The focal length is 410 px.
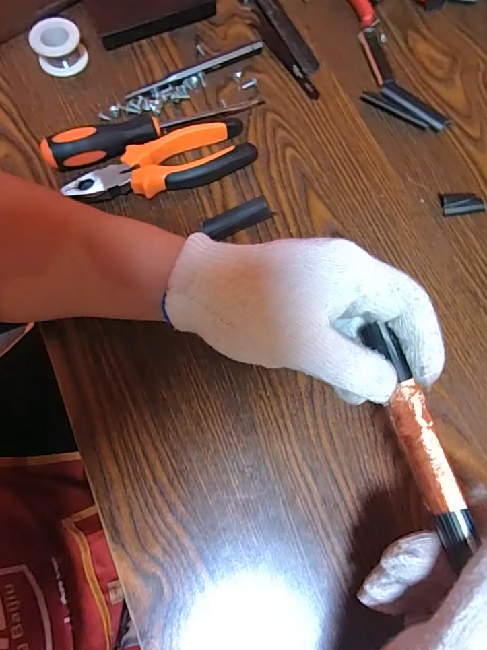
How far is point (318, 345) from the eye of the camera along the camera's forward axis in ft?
0.699

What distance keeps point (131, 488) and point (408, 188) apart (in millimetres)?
331

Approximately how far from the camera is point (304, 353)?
21.2 centimetres

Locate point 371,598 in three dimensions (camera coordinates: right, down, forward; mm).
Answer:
(70, 150, 206)

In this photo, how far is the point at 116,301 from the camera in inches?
10.29

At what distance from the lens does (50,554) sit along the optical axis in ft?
1.311

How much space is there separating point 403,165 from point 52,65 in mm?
331

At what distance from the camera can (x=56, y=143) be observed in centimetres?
35.5

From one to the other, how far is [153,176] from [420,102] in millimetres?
255

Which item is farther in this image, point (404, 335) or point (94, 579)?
point (94, 579)

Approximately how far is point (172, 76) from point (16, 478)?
43.6 cm

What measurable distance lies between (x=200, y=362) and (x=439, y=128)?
0.982 feet

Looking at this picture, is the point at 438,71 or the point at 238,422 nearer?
the point at 238,422

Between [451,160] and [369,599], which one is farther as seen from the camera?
[451,160]

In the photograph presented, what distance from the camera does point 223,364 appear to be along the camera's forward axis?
0.314 meters

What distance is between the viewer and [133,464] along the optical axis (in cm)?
28.5

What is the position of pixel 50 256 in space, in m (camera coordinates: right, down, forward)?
(-0.114, -0.039, 0.257)

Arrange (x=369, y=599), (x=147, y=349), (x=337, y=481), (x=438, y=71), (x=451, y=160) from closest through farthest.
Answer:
(x=369, y=599)
(x=337, y=481)
(x=147, y=349)
(x=451, y=160)
(x=438, y=71)

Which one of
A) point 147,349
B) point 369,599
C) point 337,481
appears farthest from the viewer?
point 147,349

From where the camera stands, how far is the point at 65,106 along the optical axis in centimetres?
40.5

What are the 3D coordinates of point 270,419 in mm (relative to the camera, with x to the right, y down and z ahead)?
(21, 71, 295)

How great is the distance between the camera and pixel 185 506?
274 millimetres
